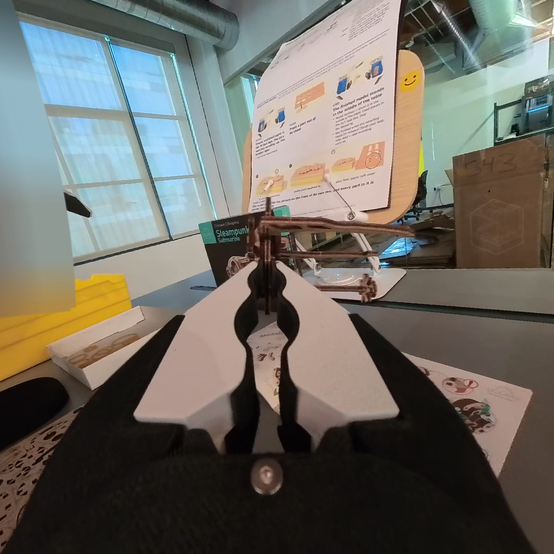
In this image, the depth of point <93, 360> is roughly 0.43 metres.
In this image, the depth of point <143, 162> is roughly 3.04 metres.
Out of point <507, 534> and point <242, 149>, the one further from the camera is point <242, 149>.
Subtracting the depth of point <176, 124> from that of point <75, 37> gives -0.77 metres.
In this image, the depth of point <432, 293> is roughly 0.43 metres.
